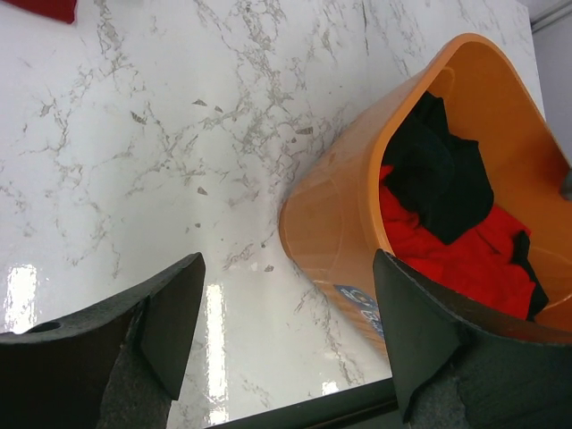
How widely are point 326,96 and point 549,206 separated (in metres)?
0.302

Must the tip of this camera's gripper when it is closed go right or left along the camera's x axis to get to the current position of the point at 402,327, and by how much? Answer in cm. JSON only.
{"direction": "right", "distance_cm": 3.6}

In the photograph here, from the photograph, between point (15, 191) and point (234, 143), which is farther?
point (234, 143)

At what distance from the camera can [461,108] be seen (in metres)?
0.400

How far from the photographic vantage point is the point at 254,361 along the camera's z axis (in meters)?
0.343

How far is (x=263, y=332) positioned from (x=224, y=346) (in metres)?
0.041

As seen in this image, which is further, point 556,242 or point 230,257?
point 556,242

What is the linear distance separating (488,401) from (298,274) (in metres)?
0.321

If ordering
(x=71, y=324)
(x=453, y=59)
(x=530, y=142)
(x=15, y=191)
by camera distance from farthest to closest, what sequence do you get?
(x=530, y=142) → (x=453, y=59) → (x=15, y=191) → (x=71, y=324)

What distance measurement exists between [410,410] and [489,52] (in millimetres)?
348

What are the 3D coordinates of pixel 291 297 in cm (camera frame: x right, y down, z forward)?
(0.1, 8.7, 37.4)

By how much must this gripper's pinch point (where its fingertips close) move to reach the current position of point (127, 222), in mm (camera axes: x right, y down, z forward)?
(-141, -13, 154)

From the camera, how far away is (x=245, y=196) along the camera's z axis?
364 millimetres

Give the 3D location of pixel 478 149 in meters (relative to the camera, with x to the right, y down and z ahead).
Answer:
(0.214, -0.076, 0.396)

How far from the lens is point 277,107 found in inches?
15.78

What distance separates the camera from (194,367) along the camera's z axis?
1.031 feet

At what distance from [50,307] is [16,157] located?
11.9cm

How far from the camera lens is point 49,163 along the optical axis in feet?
0.919

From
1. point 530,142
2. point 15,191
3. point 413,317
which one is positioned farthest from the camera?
point 530,142

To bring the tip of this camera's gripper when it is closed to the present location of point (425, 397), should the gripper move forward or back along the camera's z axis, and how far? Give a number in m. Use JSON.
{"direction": "back", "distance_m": 0.059}

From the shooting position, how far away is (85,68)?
0.997ft

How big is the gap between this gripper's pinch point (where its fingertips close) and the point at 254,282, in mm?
215

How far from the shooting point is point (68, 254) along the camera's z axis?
0.278 m

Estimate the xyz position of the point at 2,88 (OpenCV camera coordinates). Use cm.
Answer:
(-22.6, -10.0, 27.2)

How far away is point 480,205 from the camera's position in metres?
0.420
